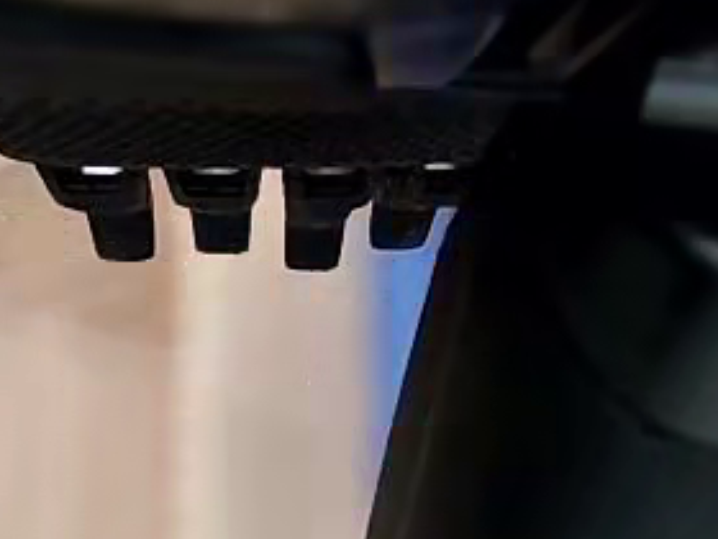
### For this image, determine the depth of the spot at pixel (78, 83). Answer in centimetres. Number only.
5.7

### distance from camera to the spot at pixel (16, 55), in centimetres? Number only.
5.4

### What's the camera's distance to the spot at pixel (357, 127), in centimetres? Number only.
6.8

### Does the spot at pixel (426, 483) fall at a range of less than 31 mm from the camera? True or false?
False

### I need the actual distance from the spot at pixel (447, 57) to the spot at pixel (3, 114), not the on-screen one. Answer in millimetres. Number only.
38

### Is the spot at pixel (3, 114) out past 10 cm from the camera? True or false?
False

